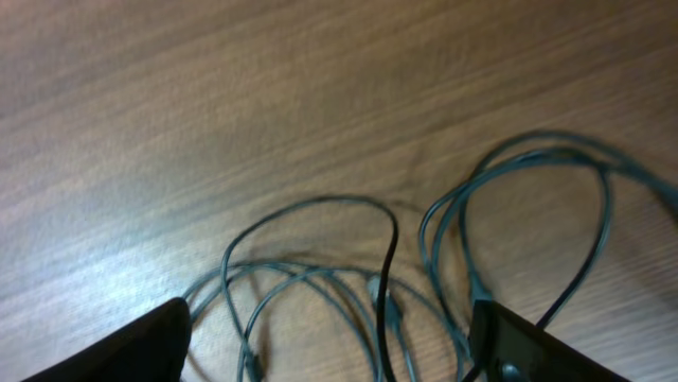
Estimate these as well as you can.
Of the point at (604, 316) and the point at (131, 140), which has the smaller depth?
point at (604, 316)
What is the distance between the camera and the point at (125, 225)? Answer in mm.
243
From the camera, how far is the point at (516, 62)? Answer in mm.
220
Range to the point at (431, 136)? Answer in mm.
222
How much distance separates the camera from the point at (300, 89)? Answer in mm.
236
